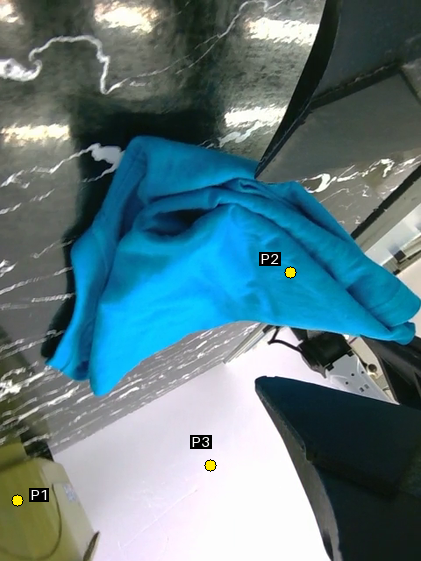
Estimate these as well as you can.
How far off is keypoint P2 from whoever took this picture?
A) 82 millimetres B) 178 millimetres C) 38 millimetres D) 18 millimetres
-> B)
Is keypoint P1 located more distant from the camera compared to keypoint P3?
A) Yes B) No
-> B)
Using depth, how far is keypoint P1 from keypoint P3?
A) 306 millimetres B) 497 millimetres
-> B)
